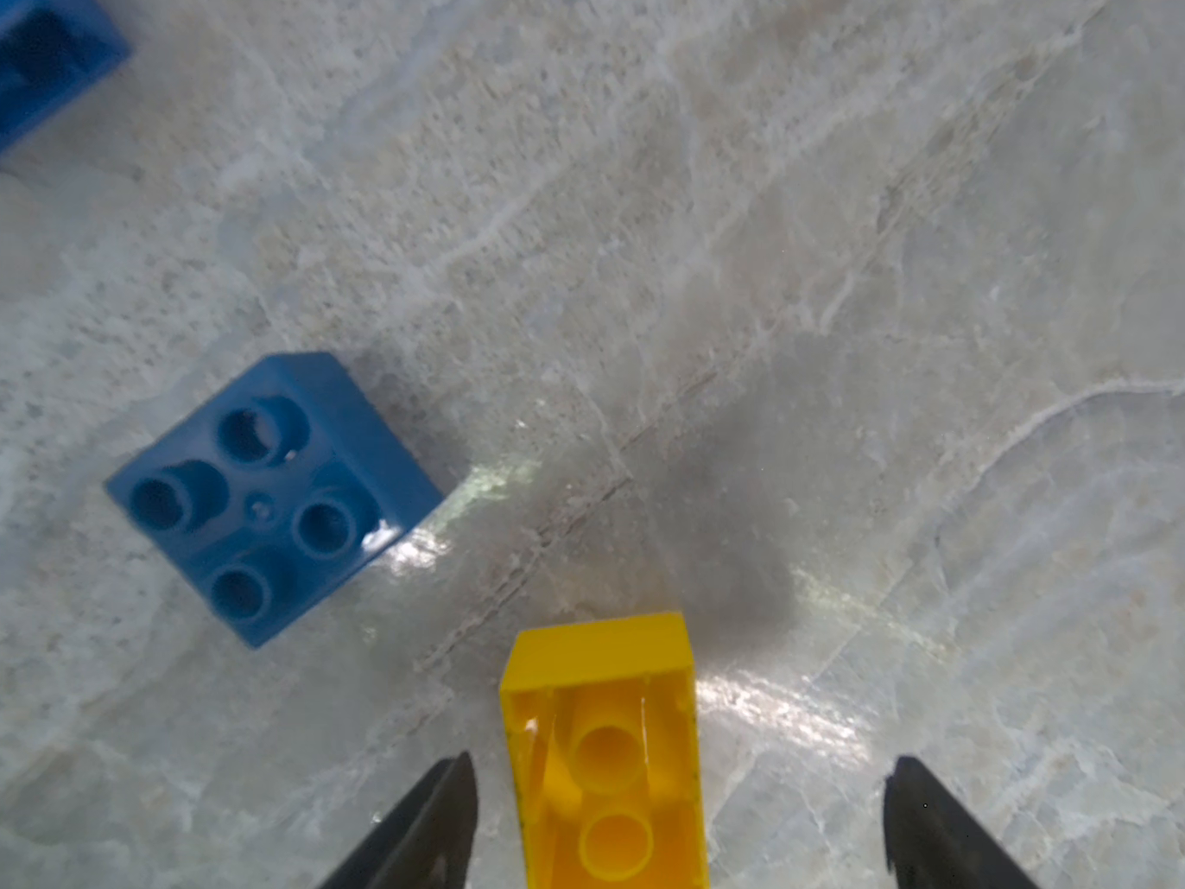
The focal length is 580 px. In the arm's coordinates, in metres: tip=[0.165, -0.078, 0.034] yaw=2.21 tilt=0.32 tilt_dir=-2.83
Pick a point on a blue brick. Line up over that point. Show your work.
Blue brick: pixel (280, 488)
Spot straight below the gripper: (669, 771)
Gap right in the image ≈ -0.059 m
Gap up in the image ≈ 0.046 m
Image right, in the arm's axes = (cos(yaw), sin(yaw)) = (cos(2.21), sin(2.21)) = (-0.597, 0.803)
Image up, in the arm's axes = (-sin(yaw), cos(yaw)) = (-0.803, -0.597)
Move = gap right · image right + gap up · image up = -0.059 · (-0.597, 0.803) + 0.046 · (-0.803, -0.597) = (-0.002, -0.075) m
Goal = tip + move = (0.165, -0.078) + (-0.002, -0.075) = (0.163, -0.153) m
Length of the move = √((-0.002)² + (-0.075)²) = 0.075 m
Lined up to begin with (within 0.02 m)? 0.075 ≥ 0.02, so no
